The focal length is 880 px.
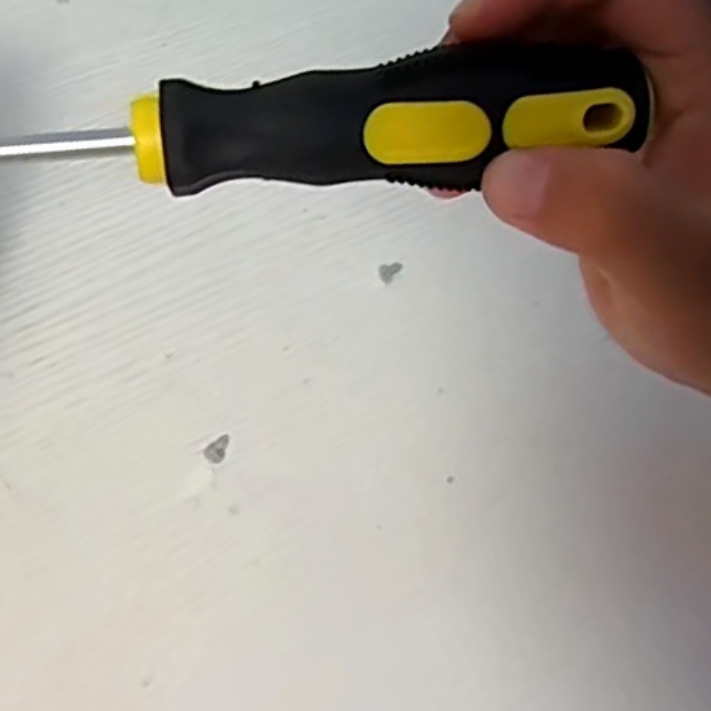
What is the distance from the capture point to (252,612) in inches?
11.55

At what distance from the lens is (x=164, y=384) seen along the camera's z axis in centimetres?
32.7

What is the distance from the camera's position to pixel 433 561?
0.293 metres

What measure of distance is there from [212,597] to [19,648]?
5.7cm

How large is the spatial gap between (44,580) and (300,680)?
87 millimetres

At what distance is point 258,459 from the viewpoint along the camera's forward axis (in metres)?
0.313

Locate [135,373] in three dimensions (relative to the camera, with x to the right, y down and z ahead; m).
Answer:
(-0.077, 0.004, 0.330)

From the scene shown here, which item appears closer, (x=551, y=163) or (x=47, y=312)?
(x=551, y=163)

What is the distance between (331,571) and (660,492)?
112 mm

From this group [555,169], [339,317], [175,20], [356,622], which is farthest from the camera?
[175,20]

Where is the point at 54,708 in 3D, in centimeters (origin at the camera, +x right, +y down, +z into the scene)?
(-8.5, 9.9, 28.7)

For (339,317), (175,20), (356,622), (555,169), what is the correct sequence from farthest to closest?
(175,20) > (339,317) > (356,622) > (555,169)

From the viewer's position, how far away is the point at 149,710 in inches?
11.19

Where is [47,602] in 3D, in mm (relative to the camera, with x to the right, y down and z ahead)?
(-93, 73, 299)

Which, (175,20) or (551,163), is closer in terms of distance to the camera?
(551,163)

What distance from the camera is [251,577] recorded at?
0.977 feet

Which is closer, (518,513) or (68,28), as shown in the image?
(518,513)

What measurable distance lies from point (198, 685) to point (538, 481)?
12.1 cm

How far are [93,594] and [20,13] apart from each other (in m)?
0.273

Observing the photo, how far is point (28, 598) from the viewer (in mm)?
300

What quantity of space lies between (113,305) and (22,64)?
0.455ft

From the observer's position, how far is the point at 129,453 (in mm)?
316

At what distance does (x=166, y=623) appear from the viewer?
0.294 metres
